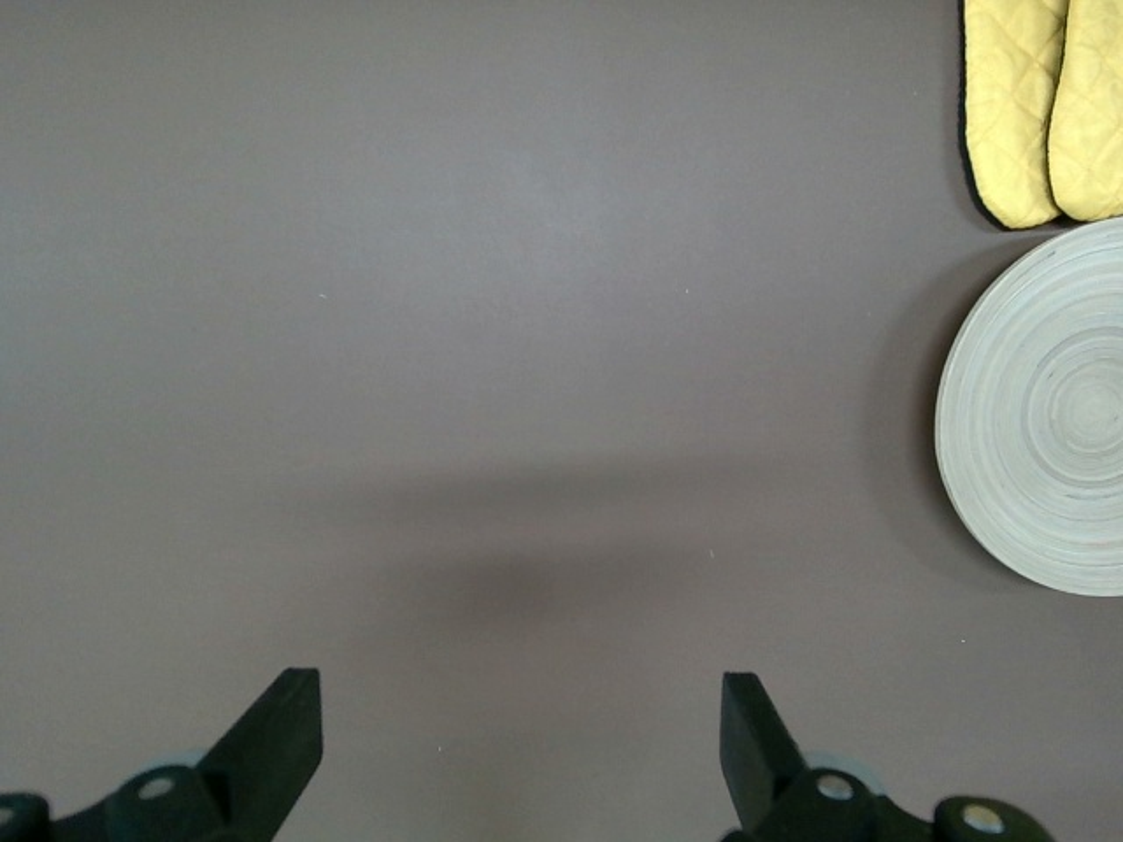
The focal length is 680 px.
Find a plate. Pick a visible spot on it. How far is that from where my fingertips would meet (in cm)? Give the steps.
Where the fingertips would meet: at (524, 685), depth ≈ 16.4 cm
Plate: at (1030, 386), depth ≈ 53.5 cm
Forward = object depth − fingertip depth = 53.5 − 16.4 = 37.1 cm
Right of the fingertips ≈ 37.9 cm
Down from the fingertips ≈ -9.6 cm
Distance = √(forward² + right² + down²) = √(37.1² + 37.9² + (-9.6)²) = 53.9 cm
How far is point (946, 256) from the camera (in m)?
0.533
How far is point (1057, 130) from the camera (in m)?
0.498
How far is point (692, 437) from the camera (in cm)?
54.5
